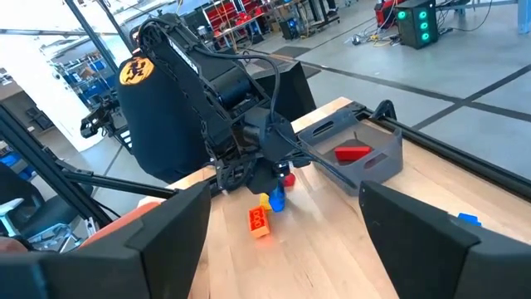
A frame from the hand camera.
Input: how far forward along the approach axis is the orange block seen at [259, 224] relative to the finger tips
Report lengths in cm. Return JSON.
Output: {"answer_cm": 32.8}
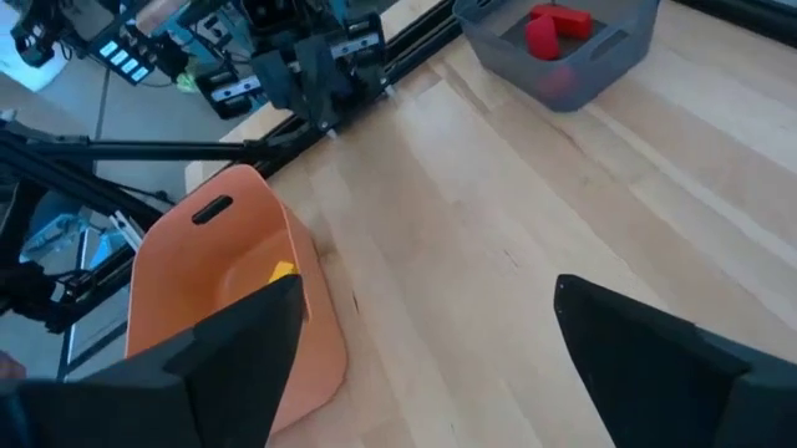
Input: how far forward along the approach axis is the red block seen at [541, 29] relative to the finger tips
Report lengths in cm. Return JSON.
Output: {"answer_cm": 40.9}
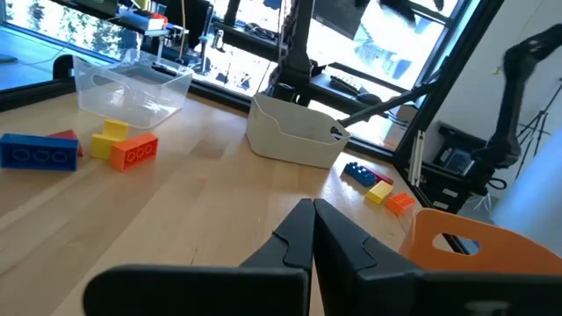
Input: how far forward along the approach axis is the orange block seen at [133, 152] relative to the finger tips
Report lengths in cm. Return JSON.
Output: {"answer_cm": 26.4}
